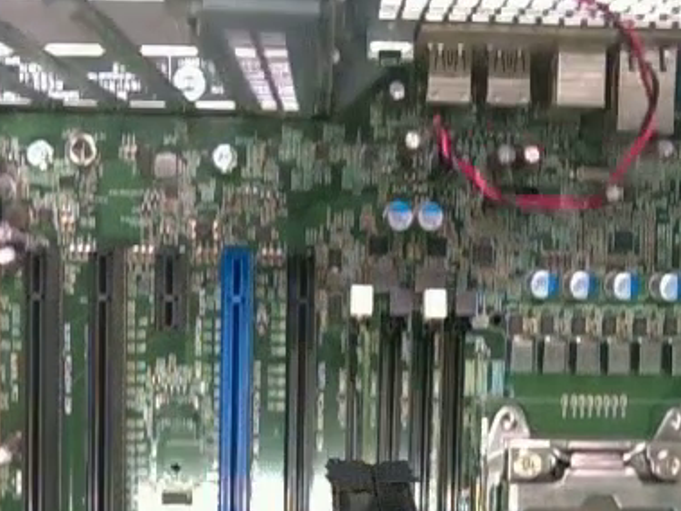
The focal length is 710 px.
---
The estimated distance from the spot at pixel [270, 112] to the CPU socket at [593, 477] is 15.4 centimetres.
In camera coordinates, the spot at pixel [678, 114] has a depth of 22.9 centimetres.
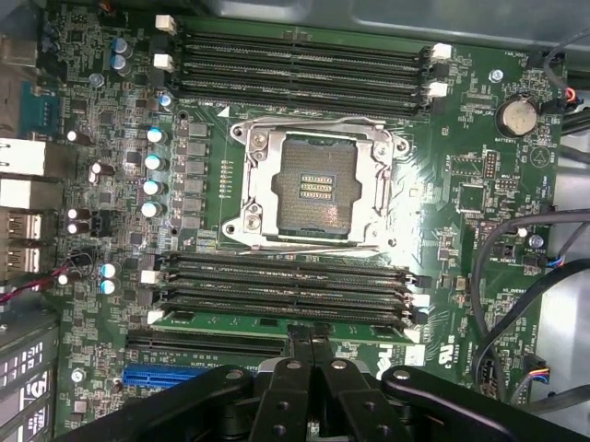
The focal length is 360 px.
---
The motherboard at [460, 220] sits 21.4 centimetres from the camera.
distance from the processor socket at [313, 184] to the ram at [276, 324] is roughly 8.0 centimetres
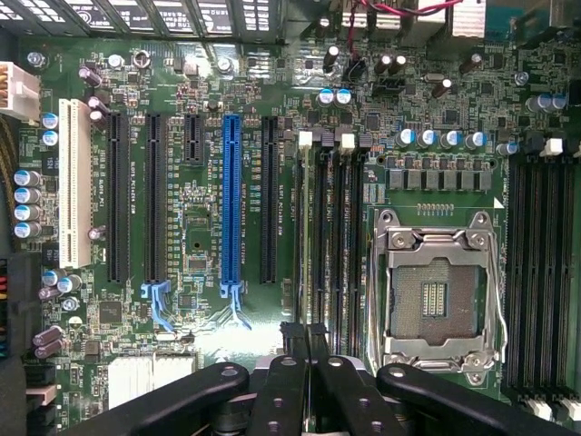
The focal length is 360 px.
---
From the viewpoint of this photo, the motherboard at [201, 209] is 19.8 centimetres away.
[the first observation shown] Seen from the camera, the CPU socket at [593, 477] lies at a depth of 22.4 centimetres.
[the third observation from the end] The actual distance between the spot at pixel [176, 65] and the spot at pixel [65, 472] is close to 13.9 centimetres.
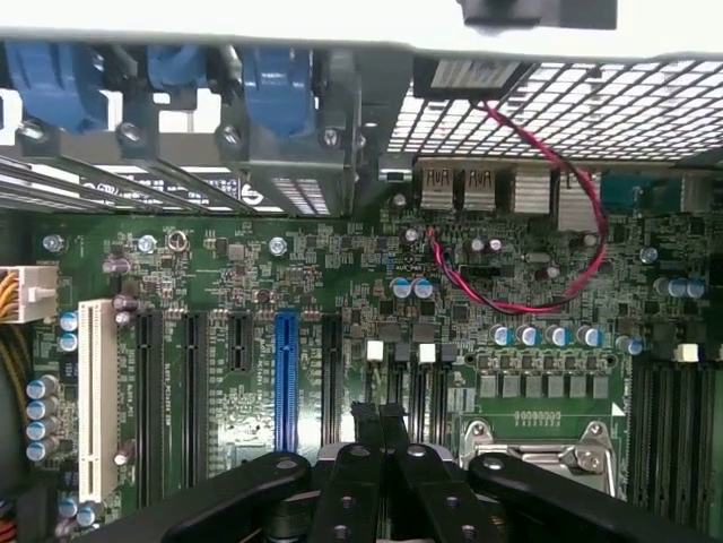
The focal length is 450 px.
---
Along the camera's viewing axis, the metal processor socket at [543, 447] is 20.2 centimetres out.
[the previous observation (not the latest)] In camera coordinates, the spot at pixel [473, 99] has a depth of 20.5 centimetres.
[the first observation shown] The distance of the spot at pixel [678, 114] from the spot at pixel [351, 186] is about 10.9 centimetres.
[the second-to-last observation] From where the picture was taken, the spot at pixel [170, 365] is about 19.3 centimetres away.
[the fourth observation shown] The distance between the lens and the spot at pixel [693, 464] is 20.6 centimetres.
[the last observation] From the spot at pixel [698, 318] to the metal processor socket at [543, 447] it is 9.6 centimetres.
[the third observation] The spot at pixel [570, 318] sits 21.0 centimetres from the camera.
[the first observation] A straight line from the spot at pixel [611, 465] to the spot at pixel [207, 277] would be 14.3 centimetres long.
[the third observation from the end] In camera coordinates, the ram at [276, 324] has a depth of 19.6 centimetres.
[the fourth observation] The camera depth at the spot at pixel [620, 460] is 20.8 centimetres.
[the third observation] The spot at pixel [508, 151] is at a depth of 20.2 centimetres.
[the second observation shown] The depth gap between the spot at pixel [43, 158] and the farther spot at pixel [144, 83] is 2.9 centimetres.
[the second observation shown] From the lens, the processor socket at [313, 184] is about 20.8 centimetres away.
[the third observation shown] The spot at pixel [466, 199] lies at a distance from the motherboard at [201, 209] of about 15.2 centimetres.
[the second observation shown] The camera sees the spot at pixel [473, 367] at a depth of 21.4 centimetres.
